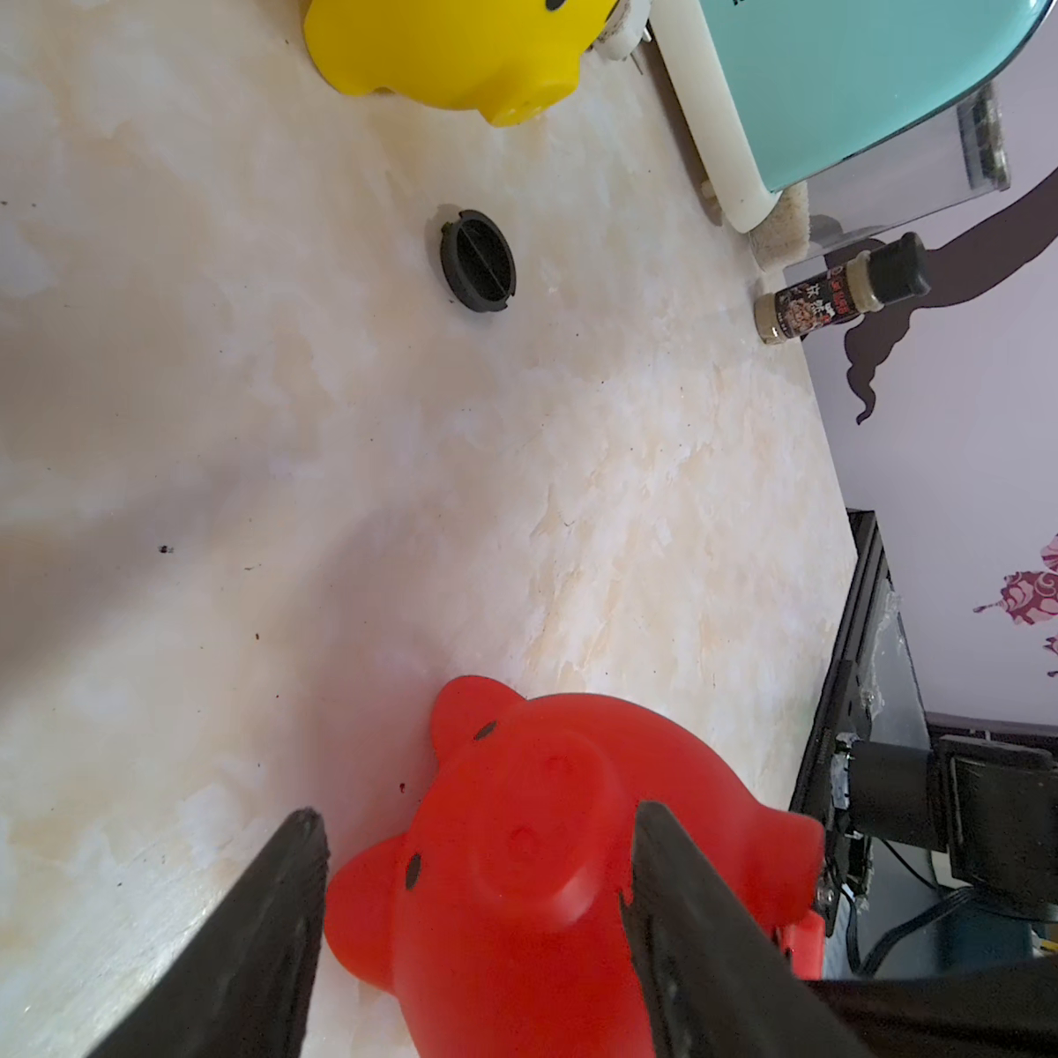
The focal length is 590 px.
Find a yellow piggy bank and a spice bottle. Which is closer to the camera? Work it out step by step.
Yellow piggy bank: pixel (486, 56), depth ~ 17.1 cm
Spice bottle: pixel (885, 277), depth ~ 40.2 cm
Comparison: 17.1 < 40.2
Closer: yellow piggy bank
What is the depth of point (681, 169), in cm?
39.6
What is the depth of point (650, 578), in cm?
31.1
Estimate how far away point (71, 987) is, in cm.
12.4
